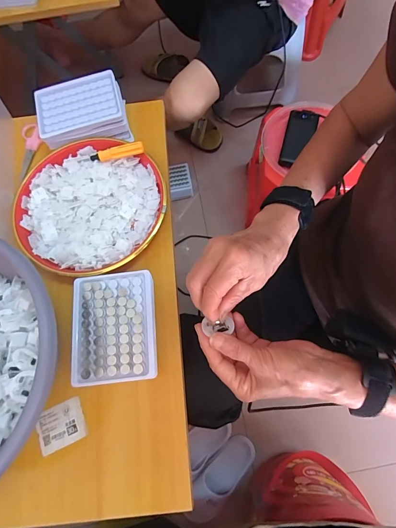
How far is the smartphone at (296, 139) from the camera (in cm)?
75.6
